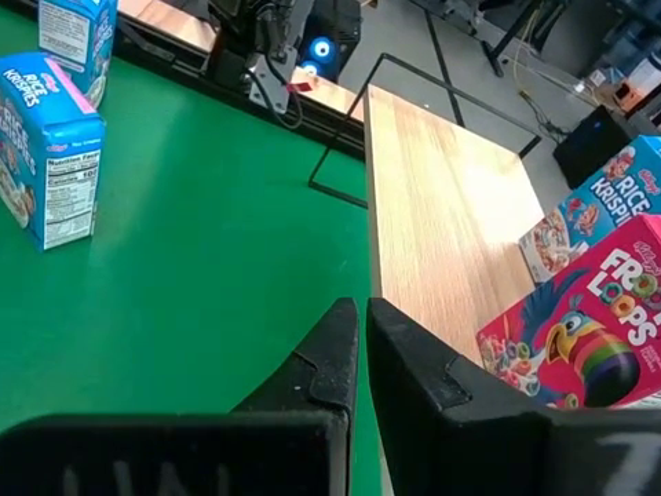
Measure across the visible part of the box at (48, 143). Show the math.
True size ≈ 13.5 cm
Edge pixels: (41, 54), (56, 244)
Size in pixels = √((56 - 41)² + (244 - 54)²) = 191 px
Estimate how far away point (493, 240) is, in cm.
36.9
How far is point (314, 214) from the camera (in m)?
0.51
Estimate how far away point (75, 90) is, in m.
0.29
